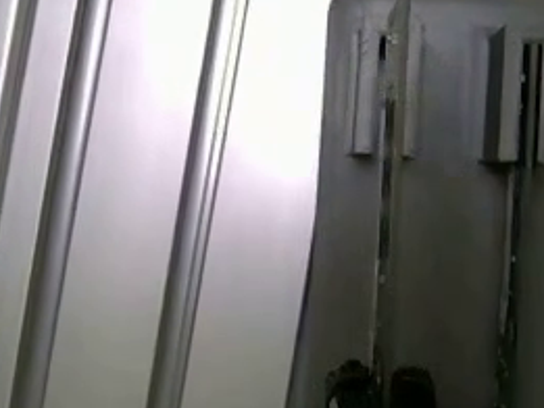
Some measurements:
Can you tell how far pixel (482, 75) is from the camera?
Roughly 221 mm from the viewpoint.
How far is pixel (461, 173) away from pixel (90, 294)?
Roughly 111 mm.
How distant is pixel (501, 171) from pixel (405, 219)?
Approximately 29 mm.
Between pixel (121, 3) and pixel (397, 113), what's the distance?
That's roughly 89 mm.
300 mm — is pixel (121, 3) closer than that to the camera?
yes
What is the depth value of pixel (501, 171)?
I'd estimate 222 mm.
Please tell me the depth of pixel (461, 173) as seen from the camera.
Around 223 mm.
